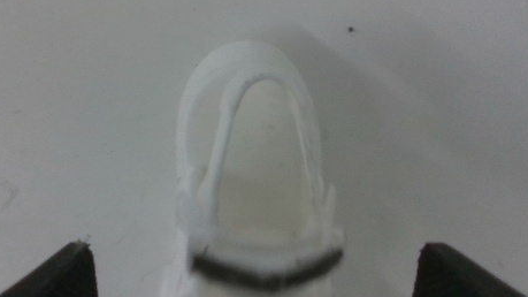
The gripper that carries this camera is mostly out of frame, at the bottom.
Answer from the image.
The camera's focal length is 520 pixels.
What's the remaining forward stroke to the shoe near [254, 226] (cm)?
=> About 5.8 centimetres along the axis.
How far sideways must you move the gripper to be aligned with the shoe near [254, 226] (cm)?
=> Just about 0.4 centimetres to the right.
